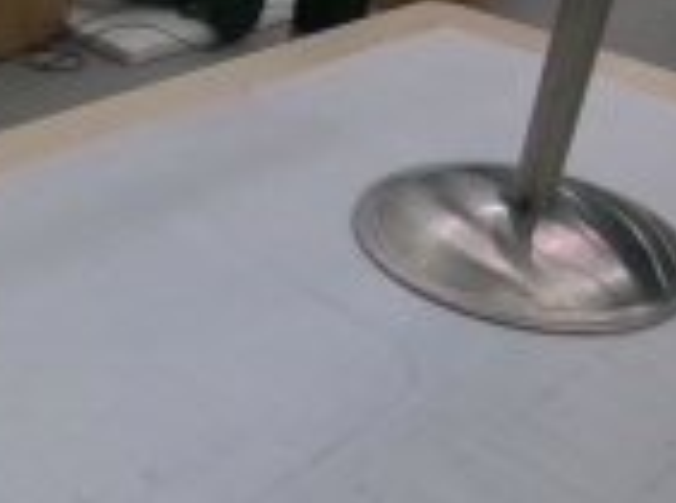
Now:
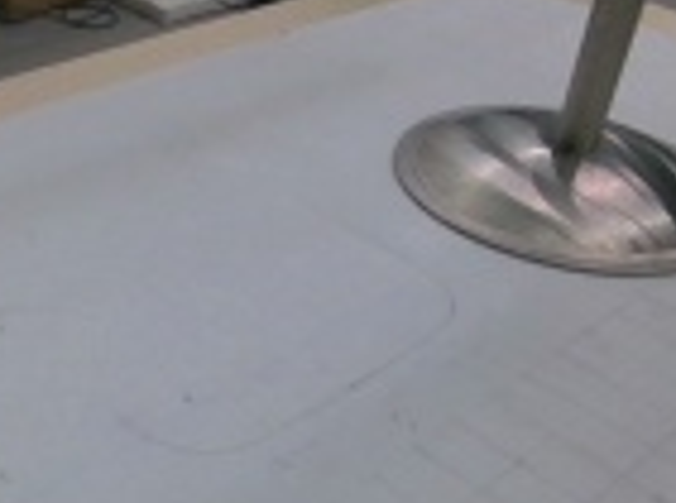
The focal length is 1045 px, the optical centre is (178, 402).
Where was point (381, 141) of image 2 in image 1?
[341, 201]
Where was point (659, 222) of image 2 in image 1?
[617, 278]
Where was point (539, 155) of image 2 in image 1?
[497, 212]
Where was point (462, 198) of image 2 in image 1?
[422, 259]
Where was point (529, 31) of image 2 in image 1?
[485, 84]
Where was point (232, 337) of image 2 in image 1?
[194, 411]
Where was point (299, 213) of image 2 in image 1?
[260, 278]
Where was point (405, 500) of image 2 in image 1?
out of view
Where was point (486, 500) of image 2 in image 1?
out of view
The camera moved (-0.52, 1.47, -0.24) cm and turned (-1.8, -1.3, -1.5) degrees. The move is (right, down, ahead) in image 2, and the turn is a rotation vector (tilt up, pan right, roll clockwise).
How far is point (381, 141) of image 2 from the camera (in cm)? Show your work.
In image 1: (341, 201)
Lens distortion: small
With the camera's turn undone = (341, 201) rotated by (1.8, 1.3, 1.5) degrees = (372, 171)
Parallax in y = 171 - 141 = 30 px
Pixels from centre = 171 - 402 = -231 px
Depth = (focal length * move down - pixels from centre * move ahead) / parallax = (1045 * 1.47 - (-231) * (-0.24)) / 30 = (1536.15 - 55.44) / 30 = 1480.71 / 30 = 49.4 cm
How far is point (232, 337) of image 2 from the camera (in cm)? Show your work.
In image 1: (194, 411)
Lens distortion: small
With the camera's turn undone = (194, 411) rotated by (1.8, 1.3, 1.5) degrees = (218, 379)
Parallax in y = 379 - 337 = 42 px
Pixels from centre = 379 - 402 = -23 px
Depth = (focal length * move down - pixels from centre * move ahead) / parallax = (1045 * 1.47 - (-23) * (-0.24)) / 42 = (1536.15 - 5.52) / 42 = 1530.63 / 42 = 36.4 cm
